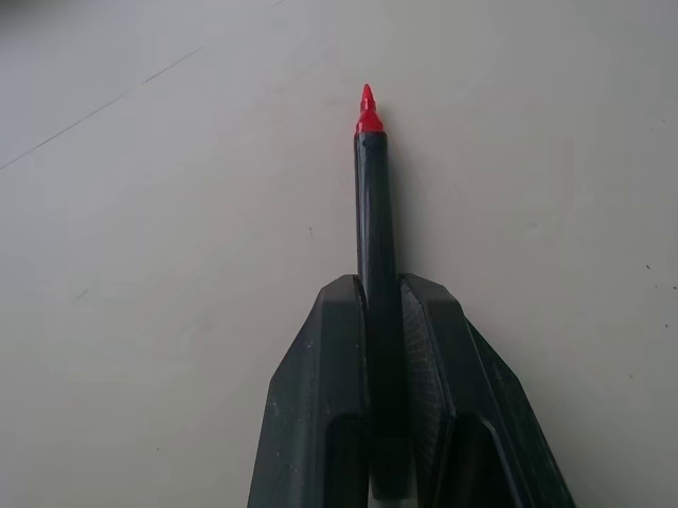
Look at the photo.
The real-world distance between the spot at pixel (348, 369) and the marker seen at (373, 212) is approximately 0.05 metres.
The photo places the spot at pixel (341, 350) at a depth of 0.07 metres.
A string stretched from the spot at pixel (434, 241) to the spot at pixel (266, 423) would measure 0.07 metres.
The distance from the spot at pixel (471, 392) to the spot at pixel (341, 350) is 0.02 metres.
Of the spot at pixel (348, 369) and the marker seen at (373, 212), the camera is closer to the spot at pixel (348, 369).
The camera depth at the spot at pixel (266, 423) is 0.06 metres.
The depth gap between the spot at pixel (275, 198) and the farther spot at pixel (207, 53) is 0.03 metres.
